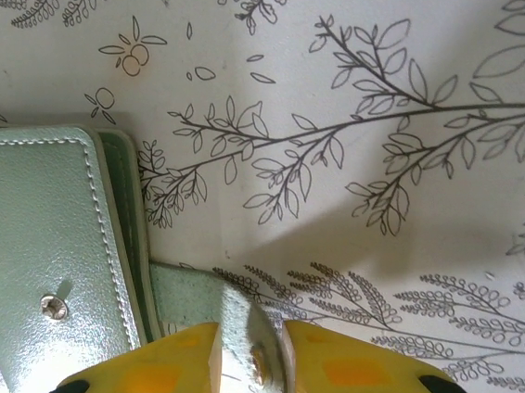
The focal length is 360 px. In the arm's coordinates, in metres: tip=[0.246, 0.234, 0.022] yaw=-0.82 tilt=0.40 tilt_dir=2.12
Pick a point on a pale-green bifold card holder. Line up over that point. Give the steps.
Pale-green bifold card holder: at (47, 224)
Going straight down, the gripper lands at: (265, 314)
Gap right in the picture: about -0.055 m
Gap up in the picture: about 0.027 m
Picture right, in the arm's axes = (cos(yaw), sin(yaw)) = (cos(-0.82), sin(-0.82)) = (0.682, -0.731)
Picture up, in the arm's axes = (-sin(yaw), cos(yaw)) = (0.731, 0.682)
Move = gap right * picture right + gap up * picture up = -0.055 * (0.682, -0.731) + 0.027 * (0.731, 0.682) = (-0.018, 0.059) m
Target = tip + move = (0.246, 0.234) + (-0.018, 0.059) = (0.228, 0.293) m
Length of the move = sqrt((-0.018)^2 + 0.059^2) = 0.062 m
Already lined up (within 0.02 m)? 0.062 >= 0.02, so no
